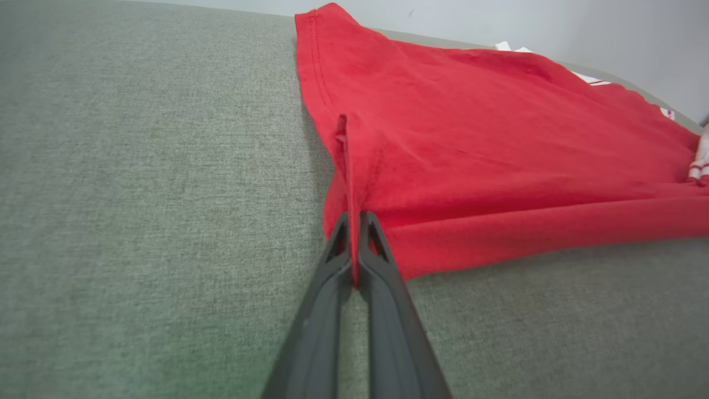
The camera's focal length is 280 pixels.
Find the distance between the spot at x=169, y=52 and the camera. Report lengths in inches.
7.6 in
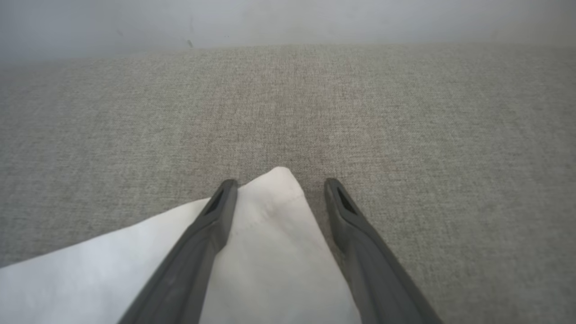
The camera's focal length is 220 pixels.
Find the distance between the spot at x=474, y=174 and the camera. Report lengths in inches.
5.1 in
